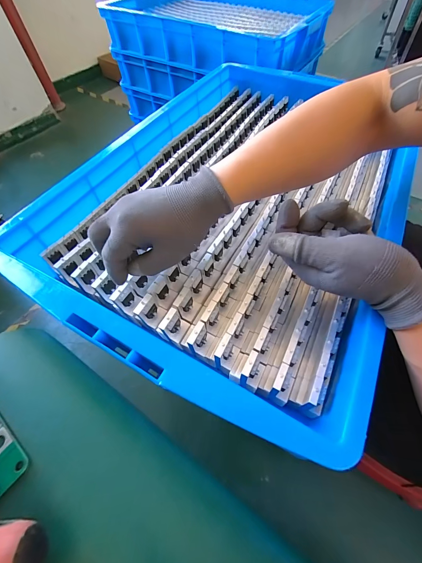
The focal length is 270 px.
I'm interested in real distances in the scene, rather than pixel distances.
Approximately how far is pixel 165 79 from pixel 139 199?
2.639 feet

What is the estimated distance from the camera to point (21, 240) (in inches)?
13.52

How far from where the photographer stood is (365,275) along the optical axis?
208 mm

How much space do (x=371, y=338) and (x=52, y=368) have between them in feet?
0.867

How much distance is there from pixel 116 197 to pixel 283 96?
0.431 meters

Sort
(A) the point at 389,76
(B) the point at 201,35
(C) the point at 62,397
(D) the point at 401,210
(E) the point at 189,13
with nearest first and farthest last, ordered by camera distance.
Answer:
(C) the point at 62,397
(A) the point at 389,76
(D) the point at 401,210
(B) the point at 201,35
(E) the point at 189,13

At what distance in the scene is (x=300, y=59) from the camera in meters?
0.748

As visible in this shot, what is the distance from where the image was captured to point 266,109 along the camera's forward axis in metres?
0.549

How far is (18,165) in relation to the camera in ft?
6.009

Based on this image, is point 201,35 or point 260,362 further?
point 201,35

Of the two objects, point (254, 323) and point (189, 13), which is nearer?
point (254, 323)

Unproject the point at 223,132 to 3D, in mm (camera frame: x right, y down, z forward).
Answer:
(27, -298, 490)

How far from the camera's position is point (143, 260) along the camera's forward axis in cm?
27.9

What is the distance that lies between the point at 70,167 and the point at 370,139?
203.4 cm

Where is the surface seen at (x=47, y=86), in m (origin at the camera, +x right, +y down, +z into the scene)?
(-1.303, -1.594, 2.059)

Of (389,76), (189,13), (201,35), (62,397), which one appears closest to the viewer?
(62,397)

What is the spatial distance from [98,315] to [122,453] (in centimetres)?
12.4

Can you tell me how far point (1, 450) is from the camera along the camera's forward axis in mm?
164

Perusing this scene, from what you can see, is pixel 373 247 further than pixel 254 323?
No

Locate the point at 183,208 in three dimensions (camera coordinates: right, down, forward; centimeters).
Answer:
(-2.5, -7.4, 25.3)

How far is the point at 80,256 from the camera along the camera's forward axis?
0.361 metres

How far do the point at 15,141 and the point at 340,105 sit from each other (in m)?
2.438

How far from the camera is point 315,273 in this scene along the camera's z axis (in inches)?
9.19
